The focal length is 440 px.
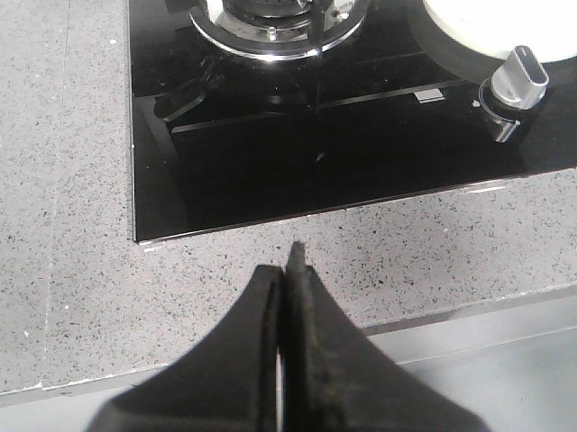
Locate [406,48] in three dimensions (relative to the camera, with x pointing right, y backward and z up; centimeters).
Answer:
(10.5, -40.1, 13.3)

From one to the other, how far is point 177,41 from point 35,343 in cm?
27.5

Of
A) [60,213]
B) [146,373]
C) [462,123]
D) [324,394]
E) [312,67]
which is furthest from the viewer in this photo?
[312,67]

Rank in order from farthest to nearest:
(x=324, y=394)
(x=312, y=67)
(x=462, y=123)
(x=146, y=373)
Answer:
(x=312, y=67) → (x=462, y=123) → (x=146, y=373) → (x=324, y=394)

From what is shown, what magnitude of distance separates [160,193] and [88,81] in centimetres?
14.1

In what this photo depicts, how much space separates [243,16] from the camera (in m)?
0.401

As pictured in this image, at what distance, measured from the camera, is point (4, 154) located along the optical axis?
14.12 inches

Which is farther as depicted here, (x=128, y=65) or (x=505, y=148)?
(x=128, y=65)

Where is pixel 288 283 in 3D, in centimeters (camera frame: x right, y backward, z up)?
(0.0, -12.2, -2.4)

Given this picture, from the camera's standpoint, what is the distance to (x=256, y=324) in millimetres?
90

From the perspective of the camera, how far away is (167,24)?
424mm

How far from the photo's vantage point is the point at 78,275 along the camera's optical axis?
0.308 metres

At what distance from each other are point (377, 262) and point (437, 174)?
86 millimetres

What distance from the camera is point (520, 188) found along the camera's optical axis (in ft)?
1.092

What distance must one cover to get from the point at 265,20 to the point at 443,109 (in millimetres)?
174

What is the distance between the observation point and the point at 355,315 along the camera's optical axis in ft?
0.956

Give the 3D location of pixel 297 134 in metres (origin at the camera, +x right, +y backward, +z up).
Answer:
(0.006, -0.358, 0.050)

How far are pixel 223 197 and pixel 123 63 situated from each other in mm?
174

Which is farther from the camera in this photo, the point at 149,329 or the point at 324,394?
the point at 149,329

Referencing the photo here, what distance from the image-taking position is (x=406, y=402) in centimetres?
6.2

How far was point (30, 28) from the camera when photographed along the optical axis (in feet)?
1.407

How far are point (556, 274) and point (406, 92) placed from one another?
179 mm

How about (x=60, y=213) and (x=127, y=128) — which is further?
(x=127, y=128)
